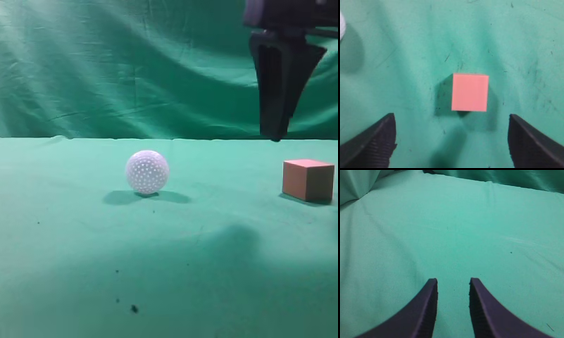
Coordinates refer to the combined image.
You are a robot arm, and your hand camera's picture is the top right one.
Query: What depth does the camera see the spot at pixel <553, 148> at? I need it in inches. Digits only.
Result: 3.0
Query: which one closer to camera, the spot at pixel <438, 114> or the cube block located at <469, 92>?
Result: cube block located at <469, 92>
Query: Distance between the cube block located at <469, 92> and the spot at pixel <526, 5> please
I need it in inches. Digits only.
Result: 4.2
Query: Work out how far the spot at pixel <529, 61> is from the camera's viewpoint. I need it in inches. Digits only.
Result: 7.0
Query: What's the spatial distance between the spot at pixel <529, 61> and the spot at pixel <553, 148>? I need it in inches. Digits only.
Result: 4.6
